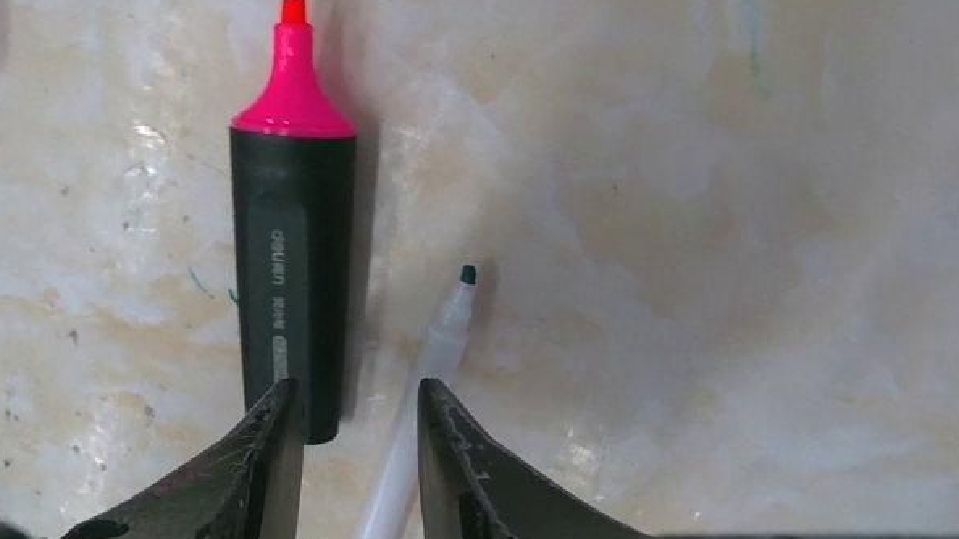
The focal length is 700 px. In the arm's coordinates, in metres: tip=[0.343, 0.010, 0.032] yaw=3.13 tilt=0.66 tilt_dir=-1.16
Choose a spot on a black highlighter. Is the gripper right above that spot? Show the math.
Black highlighter: at (293, 275)
Spot straight below the gripper: (386, 361)
Error right in the image ≈ -0.017 m
Error up in the image ≈ 0.023 m
Image right, in the arm's axes = (cos(yaw), sin(yaw)) = (cos(3.13), sin(3.13)) = (-1.000, 0.012)
Image up, in the arm's axes = (-sin(yaw), cos(yaw)) = (-0.012, -1.000)
Move = error right · image right + error up · image up = -0.017 · (-1.000, 0.012) + 0.023 · (-0.012, -1.000) = (0.017, -0.023) m
New position = tip + move = (0.343, 0.010) + (0.017, -0.023) = (0.360, -0.013) m
Distance to move = √(0.017² + (-0.023)²) = 0.029 m
Lined up (within 0.02 m)? 0.029 ≥ 0.02, so no
